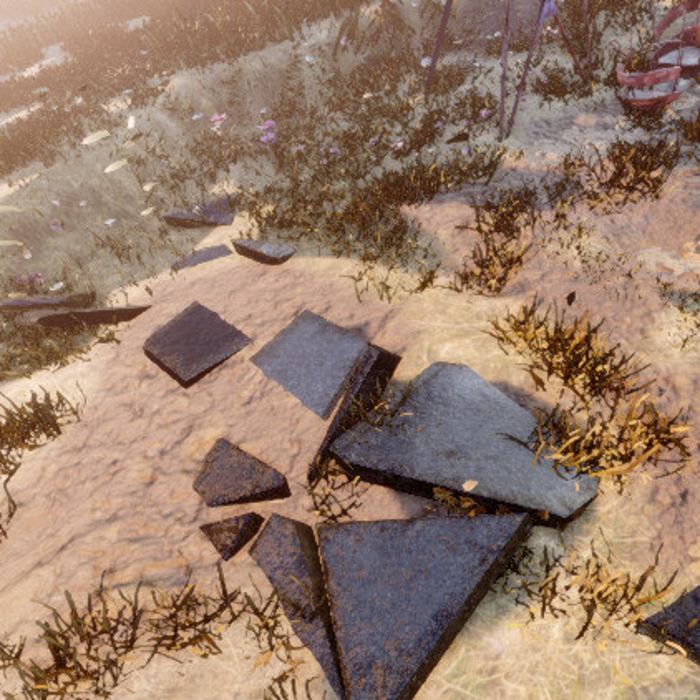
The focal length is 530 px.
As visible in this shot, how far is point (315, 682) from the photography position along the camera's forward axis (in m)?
3.89

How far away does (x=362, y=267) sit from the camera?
810 centimetres

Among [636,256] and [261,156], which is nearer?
[636,256]

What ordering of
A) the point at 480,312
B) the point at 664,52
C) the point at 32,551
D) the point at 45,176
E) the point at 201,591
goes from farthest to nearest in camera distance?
1. the point at 45,176
2. the point at 664,52
3. the point at 480,312
4. the point at 32,551
5. the point at 201,591

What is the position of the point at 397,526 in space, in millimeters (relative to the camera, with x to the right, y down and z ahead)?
(403, 1471, 4248)

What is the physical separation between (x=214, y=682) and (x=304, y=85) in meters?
13.7

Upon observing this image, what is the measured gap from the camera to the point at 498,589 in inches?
155

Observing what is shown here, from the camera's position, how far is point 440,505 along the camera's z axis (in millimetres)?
4682

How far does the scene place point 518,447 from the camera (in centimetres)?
478

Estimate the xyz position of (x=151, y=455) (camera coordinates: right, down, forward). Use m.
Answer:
(-2.22, 1.24, 6.34)

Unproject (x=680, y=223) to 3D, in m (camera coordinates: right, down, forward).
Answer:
(4.81, -1.83, 7.34)

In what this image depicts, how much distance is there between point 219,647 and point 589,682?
287 cm

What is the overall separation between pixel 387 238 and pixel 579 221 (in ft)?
9.27

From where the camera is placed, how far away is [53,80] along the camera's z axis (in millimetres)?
18153

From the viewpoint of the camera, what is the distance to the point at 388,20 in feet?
51.5

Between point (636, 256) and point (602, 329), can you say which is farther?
point (636, 256)

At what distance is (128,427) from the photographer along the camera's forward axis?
685cm

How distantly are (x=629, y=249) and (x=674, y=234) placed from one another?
3.18 feet

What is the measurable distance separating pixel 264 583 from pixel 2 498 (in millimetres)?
3659

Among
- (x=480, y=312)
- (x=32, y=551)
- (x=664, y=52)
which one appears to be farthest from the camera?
(x=664, y=52)

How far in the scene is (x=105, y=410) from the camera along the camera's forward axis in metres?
7.23

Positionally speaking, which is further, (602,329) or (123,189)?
(123,189)

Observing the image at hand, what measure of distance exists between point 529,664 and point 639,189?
7026 millimetres
